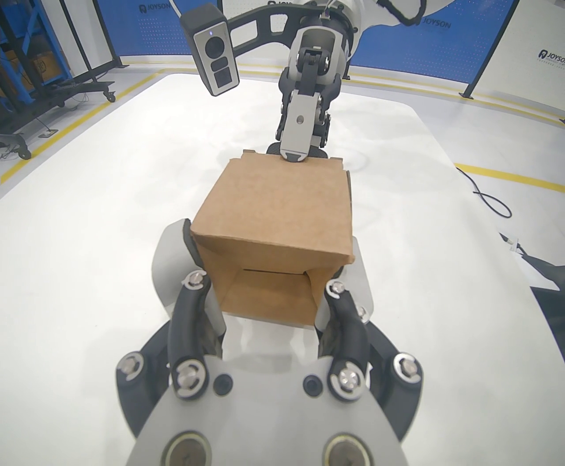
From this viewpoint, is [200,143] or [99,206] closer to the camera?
[99,206]

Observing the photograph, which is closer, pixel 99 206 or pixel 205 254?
pixel 205 254

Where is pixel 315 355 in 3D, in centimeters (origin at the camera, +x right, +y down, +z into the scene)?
(3.2, 8.4, 14.7)

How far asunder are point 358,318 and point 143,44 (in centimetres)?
376.8

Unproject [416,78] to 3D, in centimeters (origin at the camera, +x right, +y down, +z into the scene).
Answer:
(175.1, -189.7, 237.2)

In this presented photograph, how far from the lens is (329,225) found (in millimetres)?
110

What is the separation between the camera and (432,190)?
0.909 feet

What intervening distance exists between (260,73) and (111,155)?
2961 mm

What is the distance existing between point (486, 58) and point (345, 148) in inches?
131.77

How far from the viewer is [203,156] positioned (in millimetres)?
292

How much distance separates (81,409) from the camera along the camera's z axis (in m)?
0.116

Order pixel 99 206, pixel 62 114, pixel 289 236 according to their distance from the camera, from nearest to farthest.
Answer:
pixel 289 236 → pixel 99 206 → pixel 62 114

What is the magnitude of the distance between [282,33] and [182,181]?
18.9 centimetres

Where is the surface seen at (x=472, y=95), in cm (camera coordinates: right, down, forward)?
(245.1, -171.3, 231.6)

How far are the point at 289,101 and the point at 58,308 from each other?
247mm

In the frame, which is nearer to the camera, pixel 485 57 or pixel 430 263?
pixel 430 263

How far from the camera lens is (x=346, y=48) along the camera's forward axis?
190 millimetres

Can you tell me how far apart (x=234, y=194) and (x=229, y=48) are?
0.155 meters

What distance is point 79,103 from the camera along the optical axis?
1.891 m

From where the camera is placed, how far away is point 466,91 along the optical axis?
229.7 cm

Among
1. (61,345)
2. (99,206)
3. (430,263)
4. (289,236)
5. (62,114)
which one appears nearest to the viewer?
(289,236)

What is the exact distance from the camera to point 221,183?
0.136 metres

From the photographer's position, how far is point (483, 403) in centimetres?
12.9
